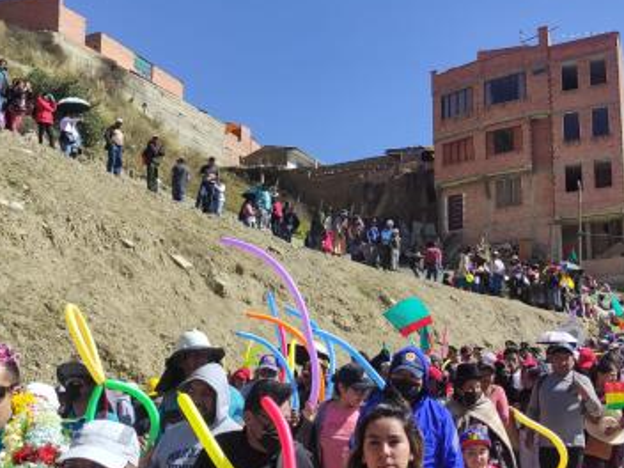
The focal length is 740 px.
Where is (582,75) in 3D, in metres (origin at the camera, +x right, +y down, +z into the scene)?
(15.94, -9.30, 44.70)

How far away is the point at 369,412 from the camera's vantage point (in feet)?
9.80

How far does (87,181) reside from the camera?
18.9 m

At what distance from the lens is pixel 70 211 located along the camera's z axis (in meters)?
17.1

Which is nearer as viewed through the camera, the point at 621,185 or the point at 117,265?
the point at 117,265

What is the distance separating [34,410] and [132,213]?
16.8m

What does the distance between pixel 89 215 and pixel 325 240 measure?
11.2 m

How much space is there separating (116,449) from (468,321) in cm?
2461

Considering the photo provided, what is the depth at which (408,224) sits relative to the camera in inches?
1912

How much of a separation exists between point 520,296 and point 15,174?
21563 millimetres

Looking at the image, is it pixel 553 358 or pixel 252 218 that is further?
pixel 252 218

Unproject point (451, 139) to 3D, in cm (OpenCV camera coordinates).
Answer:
(893, -604, 4839)

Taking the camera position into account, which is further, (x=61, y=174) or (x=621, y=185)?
(x=621, y=185)

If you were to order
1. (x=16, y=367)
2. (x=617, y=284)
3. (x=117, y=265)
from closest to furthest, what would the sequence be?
(x=16, y=367), (x=117, y=265), (x=617, y=284)

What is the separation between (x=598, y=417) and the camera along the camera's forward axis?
289 inches

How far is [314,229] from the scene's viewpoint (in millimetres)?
27464

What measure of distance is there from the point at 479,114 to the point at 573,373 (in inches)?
1629

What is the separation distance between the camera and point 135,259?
57.0 ft

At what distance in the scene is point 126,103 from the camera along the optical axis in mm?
43587

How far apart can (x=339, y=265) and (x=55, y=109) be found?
9.89 metres

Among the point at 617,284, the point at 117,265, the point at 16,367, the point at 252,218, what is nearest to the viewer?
the point at 16,367

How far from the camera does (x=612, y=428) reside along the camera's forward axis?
745 cm

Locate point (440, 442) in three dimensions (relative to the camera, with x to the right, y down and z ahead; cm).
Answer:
(74, 120, 421)
